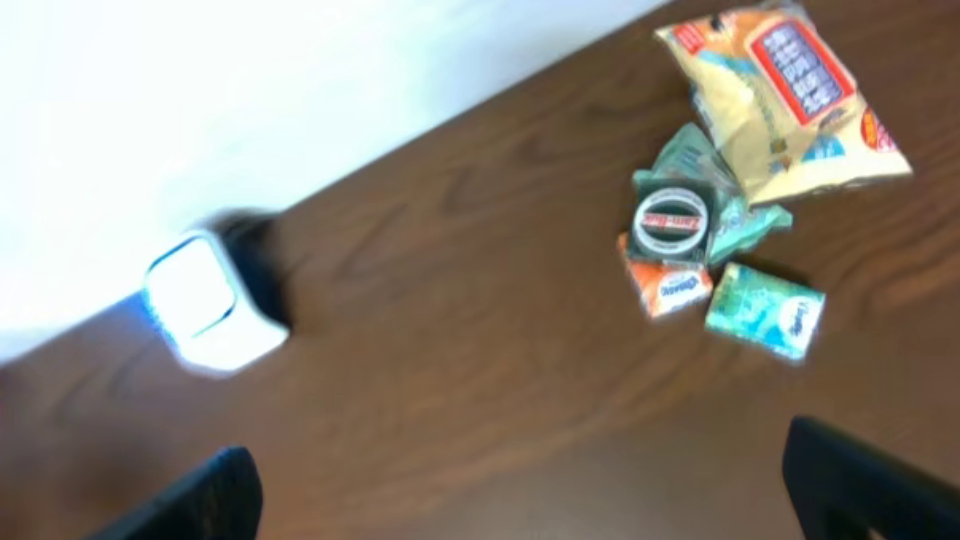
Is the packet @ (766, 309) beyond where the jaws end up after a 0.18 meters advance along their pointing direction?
yes
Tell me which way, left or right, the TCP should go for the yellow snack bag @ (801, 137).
right
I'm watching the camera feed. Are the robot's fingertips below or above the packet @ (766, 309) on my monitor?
below
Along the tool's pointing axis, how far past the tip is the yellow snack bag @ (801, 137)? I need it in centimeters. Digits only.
33.2
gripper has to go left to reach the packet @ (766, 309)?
no
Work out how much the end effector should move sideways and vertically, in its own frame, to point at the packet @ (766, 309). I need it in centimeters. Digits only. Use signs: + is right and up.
(19.6, -10.7)
